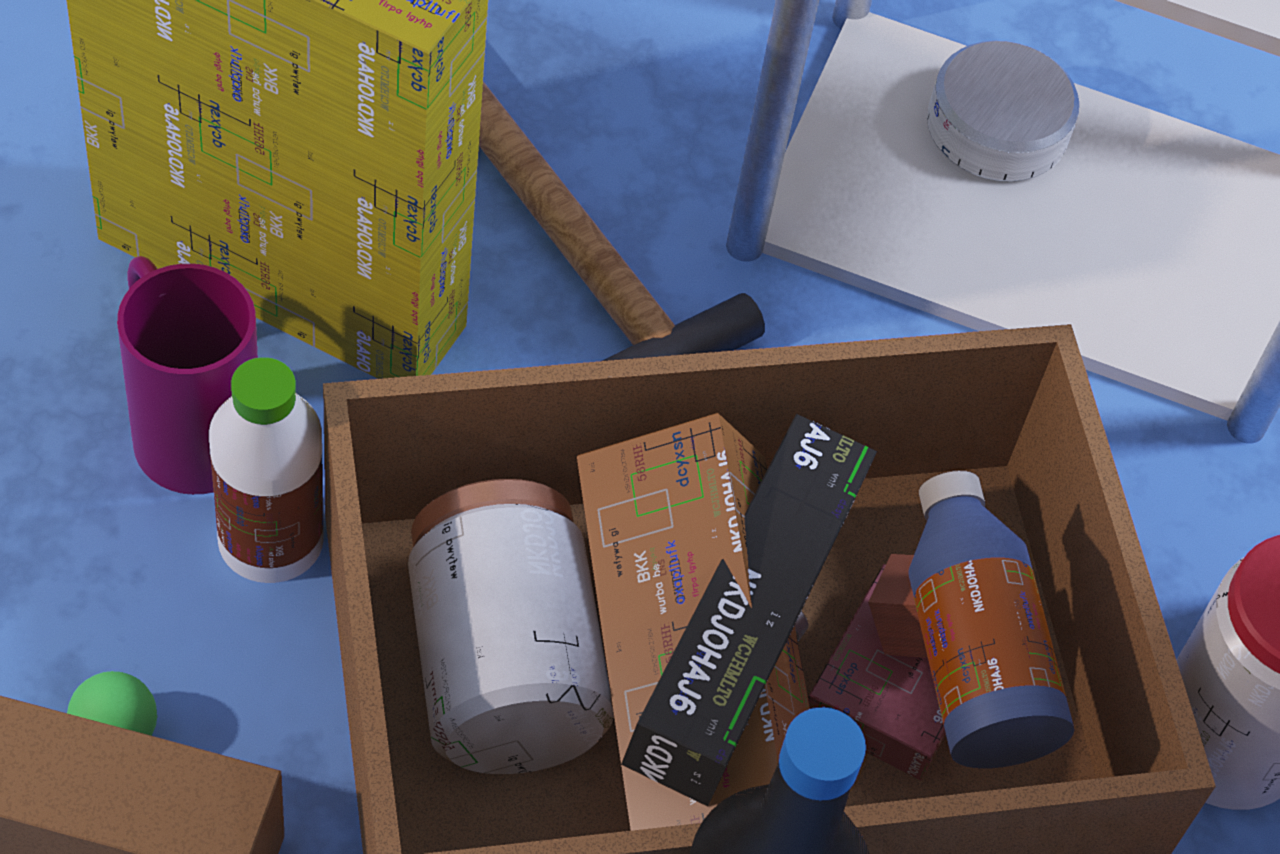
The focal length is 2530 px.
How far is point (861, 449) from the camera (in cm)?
125.7
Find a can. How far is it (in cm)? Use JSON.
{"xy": [1002, 110], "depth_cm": 146.2}
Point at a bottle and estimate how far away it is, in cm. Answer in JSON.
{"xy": [985, 631], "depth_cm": 116.3}
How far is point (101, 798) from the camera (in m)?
1.142
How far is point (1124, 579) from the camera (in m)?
1.213
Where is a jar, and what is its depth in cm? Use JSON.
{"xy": [507, 628], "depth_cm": 119.1}
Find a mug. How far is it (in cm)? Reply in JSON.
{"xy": [181, 336], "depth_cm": 131.1}
